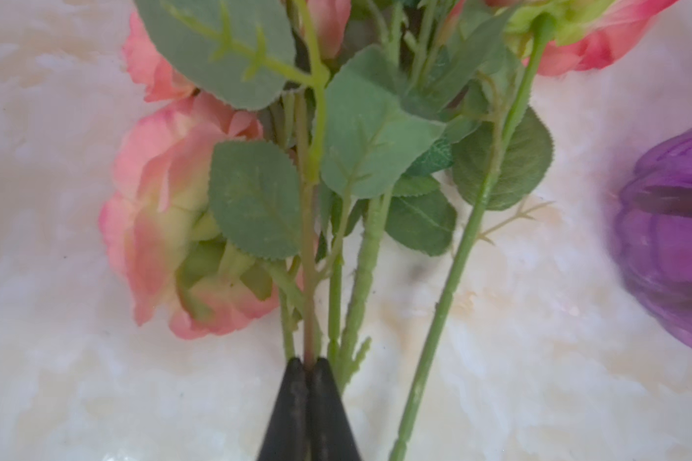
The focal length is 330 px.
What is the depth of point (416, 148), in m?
0.094
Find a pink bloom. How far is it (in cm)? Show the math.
Position in the image: (152, 212)
Opposite edges: (174, 102), (195, 337)
Size in pixels = √((195 − 174)² + (337 − 102)²) = 236 px
Physical size ≈ 7.2 cm
Distance from the camera = focal length × physical size ÷ size in pixels = 330 × 7.2 ÷ 236 = 10.1 cm
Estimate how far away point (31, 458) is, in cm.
12.2
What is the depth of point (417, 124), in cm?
9.0
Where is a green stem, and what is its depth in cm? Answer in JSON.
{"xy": [542, 25], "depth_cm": 15.0}
